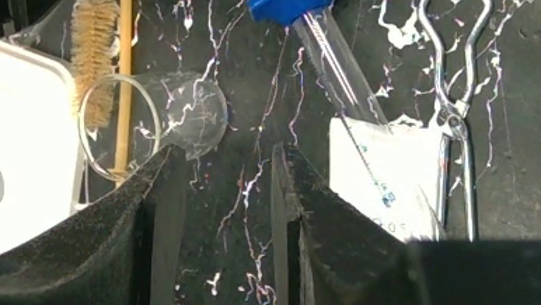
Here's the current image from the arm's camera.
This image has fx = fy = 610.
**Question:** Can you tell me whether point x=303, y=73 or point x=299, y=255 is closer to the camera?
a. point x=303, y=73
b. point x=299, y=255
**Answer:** b

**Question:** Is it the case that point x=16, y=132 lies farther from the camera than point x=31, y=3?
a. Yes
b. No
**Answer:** a

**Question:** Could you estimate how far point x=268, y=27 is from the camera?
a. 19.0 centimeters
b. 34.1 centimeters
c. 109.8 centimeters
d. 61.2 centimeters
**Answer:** b

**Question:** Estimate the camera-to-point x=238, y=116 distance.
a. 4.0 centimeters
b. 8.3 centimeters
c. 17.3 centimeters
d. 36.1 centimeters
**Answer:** d

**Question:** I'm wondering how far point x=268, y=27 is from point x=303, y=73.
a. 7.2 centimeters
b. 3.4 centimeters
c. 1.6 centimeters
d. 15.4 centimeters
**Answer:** b

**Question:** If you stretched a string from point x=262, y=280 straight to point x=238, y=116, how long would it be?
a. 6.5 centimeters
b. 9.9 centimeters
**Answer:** b

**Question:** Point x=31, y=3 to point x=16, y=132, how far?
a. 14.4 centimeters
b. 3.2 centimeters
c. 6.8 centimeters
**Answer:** a

